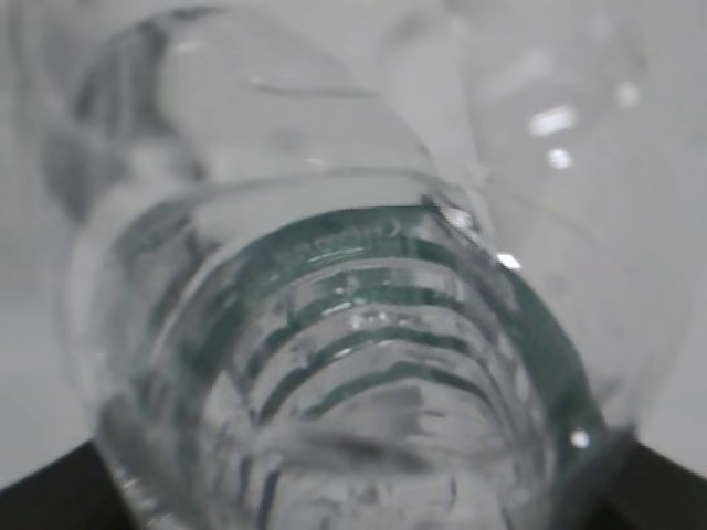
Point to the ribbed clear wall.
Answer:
(354, 366)

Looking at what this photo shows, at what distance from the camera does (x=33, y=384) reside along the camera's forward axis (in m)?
0.206

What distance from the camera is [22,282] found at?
0.214m

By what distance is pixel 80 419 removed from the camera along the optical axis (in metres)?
0.214

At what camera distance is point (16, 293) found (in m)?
0.211

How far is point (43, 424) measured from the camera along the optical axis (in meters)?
0.204
